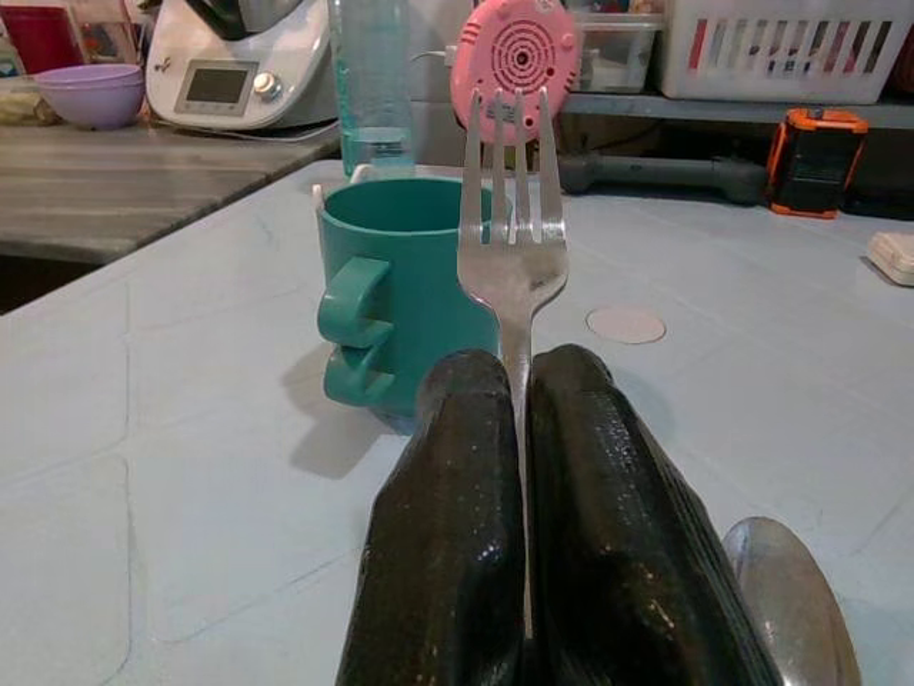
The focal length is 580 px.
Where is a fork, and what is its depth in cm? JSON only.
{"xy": [511, 242], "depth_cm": 12.9}
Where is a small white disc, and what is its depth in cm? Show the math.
Position in the image: (624, 323)
Endpoints: (586, 324), (664, 324)
Apparent size = 664 - 586 = 78 px
Real size ~ 4.6 cm
Distance = focal length * real size / apparent size = 580 * 4.6 / 78 = 34.2 cm
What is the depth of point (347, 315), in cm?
19.3
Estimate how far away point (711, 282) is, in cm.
39.1
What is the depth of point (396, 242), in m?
0.200
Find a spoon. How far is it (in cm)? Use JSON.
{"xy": [787, 600], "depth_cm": 15.4}
